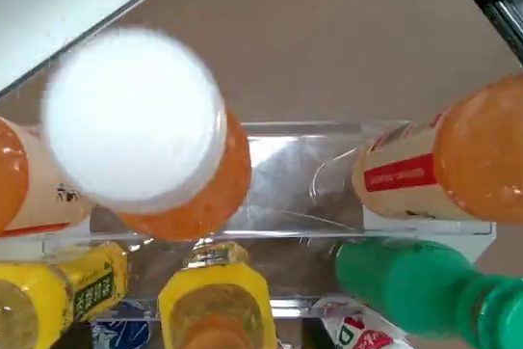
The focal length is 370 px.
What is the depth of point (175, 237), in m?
0.155
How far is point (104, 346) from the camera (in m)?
0.299
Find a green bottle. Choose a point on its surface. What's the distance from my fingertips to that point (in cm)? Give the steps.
Where the fingertips would meet: pixel (200, 323), depth ≈ 15.6 cm
Green bottle: pixel (419, 282), depth ≈ 22.7 cm
Forward = object depth - fingertip depth = 22.7 - 15.6 = 7.1 cm
Right of the fingertips ≈ 13.0 cm
Down from the fingertips ≈ 0.1 cm
Straight-line distance = √(forward² + right² + down²) = √(7.1² + 13.0² + 0.1²) = 14.8 cm
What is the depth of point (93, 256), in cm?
28.1
